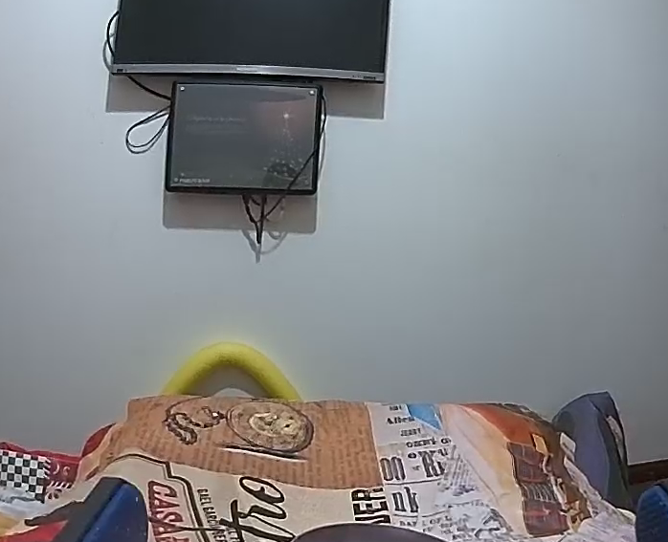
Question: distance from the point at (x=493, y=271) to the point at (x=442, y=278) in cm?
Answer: approx. 16 cm

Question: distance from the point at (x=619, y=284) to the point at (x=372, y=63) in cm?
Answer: approx. 103 cm

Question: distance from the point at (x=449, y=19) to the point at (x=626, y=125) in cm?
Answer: approx. 66 cm

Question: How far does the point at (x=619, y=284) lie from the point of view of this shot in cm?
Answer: approx. 173 cm

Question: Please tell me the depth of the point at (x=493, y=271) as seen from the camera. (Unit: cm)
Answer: approx. 166 cm

